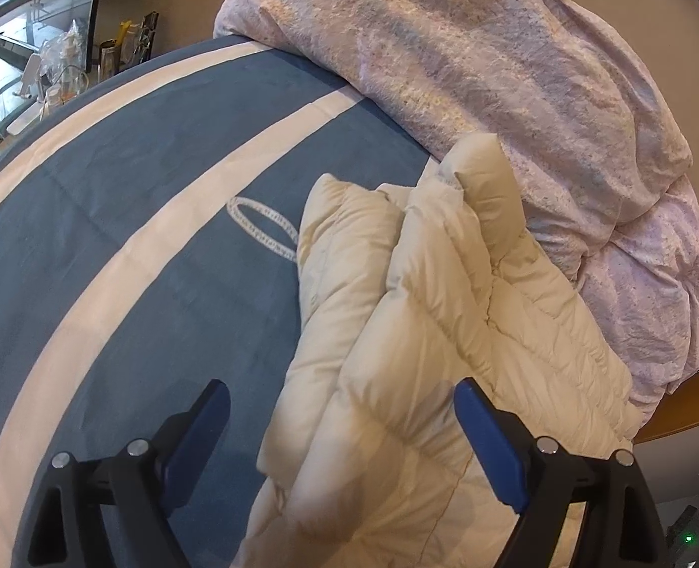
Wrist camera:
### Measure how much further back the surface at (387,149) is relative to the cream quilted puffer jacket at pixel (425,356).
Close to 175 mm.

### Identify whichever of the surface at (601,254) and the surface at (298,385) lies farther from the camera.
The farther one is the surface at (601,254).

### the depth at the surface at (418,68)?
About 276 mm from the camera.

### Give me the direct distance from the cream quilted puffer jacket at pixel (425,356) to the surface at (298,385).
My estimate is 53 mm.

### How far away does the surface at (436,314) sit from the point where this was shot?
Somewhere near 127 mm.

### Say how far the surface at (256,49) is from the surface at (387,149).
Looks like 204 mm.

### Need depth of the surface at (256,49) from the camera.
That's 274 mm.

